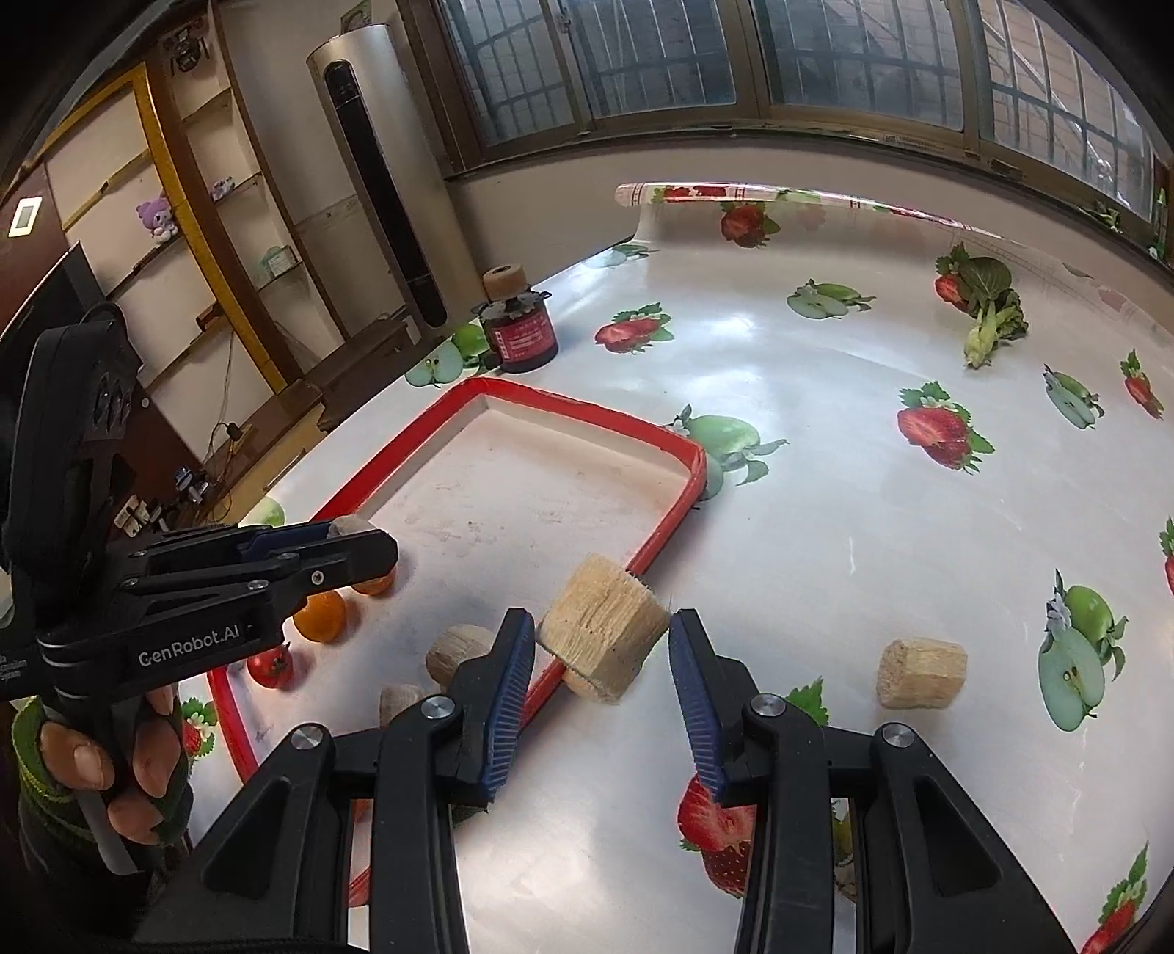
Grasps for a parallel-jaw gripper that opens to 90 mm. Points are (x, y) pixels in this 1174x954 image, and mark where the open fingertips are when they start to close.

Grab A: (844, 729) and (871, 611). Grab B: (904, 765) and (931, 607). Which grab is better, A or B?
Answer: B

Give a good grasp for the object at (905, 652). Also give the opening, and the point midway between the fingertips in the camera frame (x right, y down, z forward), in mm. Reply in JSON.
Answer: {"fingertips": [[913, 735], [919, 630]], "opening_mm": 50, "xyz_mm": [138, 76, 148]}

